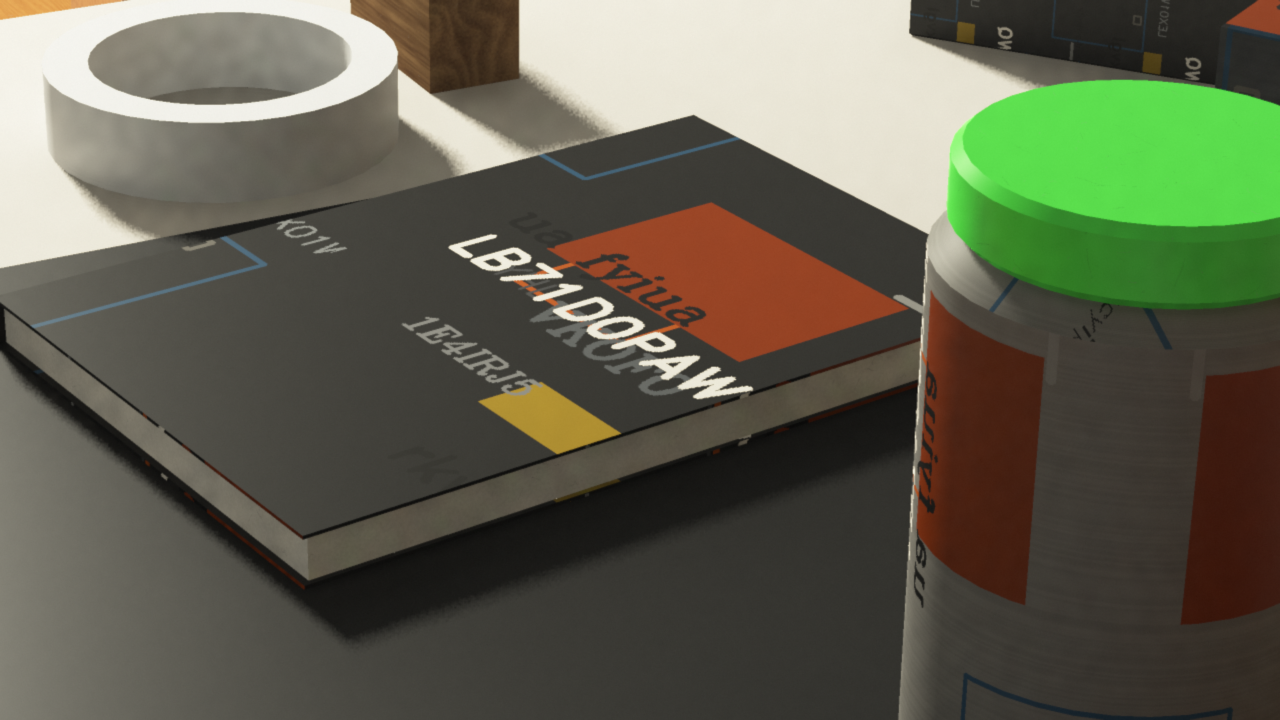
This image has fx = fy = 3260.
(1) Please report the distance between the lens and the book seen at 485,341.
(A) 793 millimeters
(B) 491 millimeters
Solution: A
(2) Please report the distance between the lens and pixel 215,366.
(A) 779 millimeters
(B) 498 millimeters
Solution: A
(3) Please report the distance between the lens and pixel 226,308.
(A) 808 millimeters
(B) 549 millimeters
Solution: A
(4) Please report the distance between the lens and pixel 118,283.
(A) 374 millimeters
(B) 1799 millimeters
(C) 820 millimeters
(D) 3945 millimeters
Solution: C
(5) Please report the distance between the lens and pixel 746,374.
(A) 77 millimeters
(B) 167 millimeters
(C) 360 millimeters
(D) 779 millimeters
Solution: D
